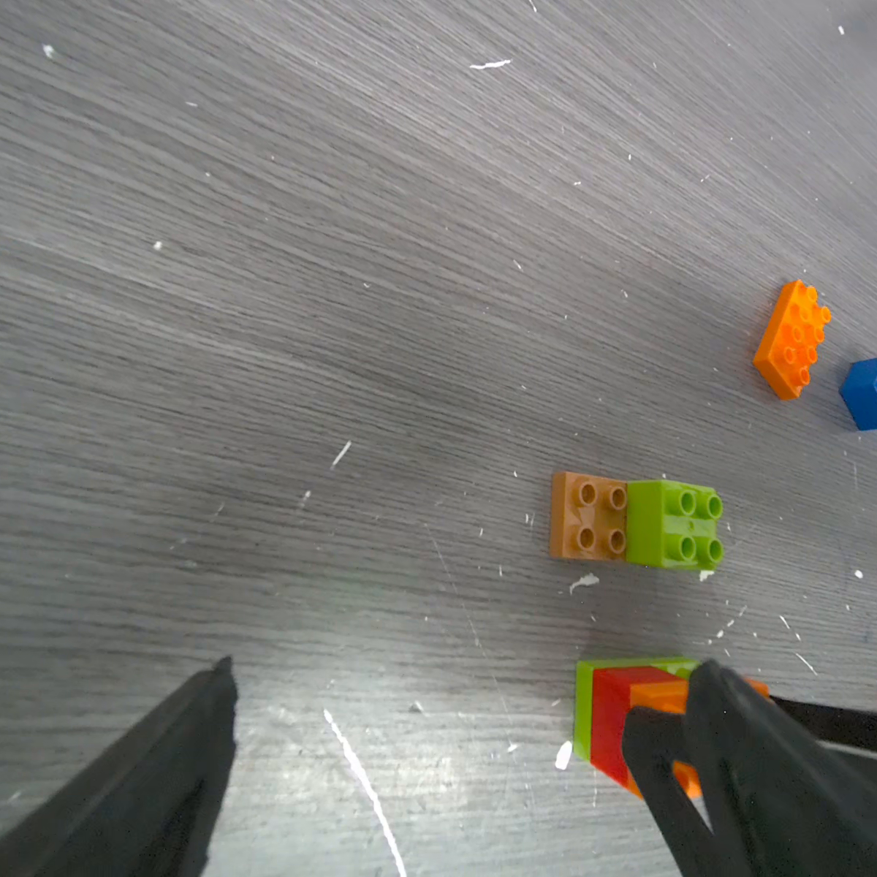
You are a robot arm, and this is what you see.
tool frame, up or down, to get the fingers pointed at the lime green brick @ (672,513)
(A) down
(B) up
(A)
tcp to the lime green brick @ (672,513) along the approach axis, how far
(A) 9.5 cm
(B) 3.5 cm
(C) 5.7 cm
(A)
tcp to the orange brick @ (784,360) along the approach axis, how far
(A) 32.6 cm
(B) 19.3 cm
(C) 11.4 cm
(B)
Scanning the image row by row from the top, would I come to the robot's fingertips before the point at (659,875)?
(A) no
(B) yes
(B)
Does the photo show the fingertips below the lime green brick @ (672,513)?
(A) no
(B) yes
(B)
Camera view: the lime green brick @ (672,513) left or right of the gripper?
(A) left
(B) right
(B)
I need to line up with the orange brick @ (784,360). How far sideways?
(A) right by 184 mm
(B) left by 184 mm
(A)
